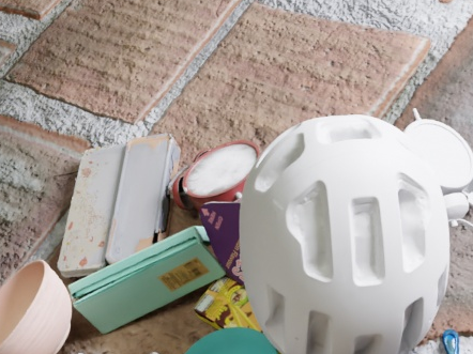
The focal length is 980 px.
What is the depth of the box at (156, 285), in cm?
120.9
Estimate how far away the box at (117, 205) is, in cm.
133.6
